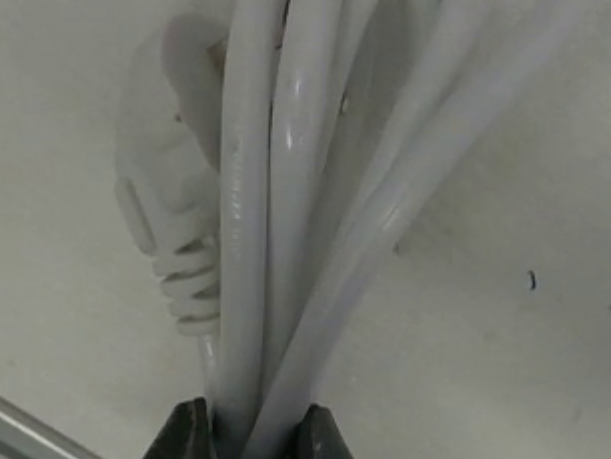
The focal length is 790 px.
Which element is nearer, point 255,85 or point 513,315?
point 255,85

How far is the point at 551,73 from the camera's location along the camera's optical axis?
160mm

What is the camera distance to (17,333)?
21.2cm

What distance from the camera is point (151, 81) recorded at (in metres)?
0.146

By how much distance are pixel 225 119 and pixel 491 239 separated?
80mm

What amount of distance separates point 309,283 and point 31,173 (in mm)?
91

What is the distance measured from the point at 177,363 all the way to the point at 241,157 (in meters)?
0.104

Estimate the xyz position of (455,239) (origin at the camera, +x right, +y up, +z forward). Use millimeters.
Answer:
(34, -3, 180)

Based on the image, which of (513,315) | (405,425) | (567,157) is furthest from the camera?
(405,425)

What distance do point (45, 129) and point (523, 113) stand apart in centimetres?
10.5

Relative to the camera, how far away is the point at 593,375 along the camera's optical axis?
0.634ft

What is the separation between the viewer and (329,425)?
4.91 inches

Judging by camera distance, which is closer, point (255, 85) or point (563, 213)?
point (255, 85)

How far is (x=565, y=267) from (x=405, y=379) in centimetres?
4.9

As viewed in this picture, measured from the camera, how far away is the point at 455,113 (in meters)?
0.142

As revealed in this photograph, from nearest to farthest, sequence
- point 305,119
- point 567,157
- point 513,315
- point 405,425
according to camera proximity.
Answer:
point 305,119 < point 567,157 < point 513,315 < point 405,425

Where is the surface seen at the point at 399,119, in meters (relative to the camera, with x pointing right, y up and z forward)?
(0.015, 0.018, 0.134)

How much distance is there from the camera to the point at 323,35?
120mm

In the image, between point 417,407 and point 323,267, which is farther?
point 417,407

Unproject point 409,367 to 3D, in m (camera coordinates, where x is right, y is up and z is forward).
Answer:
(0.026, -0.035, 0.199)

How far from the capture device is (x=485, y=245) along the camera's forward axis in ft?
0.591

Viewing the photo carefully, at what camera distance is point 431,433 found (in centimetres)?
20.9
